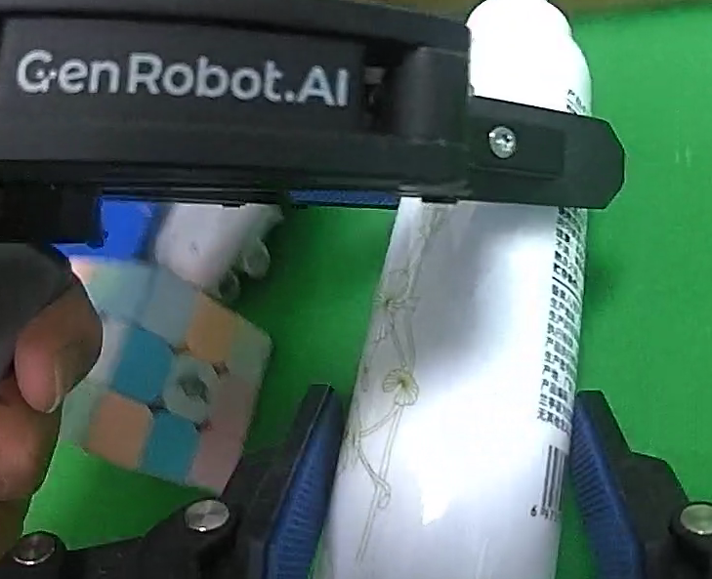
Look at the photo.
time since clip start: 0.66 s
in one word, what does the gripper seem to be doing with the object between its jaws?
grasping
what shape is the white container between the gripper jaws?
a long cylinder
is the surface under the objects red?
no, it's green
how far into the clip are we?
0.66 s
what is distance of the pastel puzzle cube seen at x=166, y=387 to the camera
155 mm
